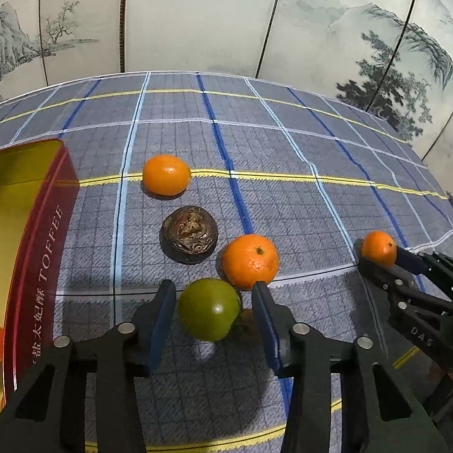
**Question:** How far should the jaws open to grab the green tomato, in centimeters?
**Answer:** 3.3

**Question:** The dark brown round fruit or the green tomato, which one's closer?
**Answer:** green tomato

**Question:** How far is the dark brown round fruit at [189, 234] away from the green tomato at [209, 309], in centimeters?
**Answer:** 5.2

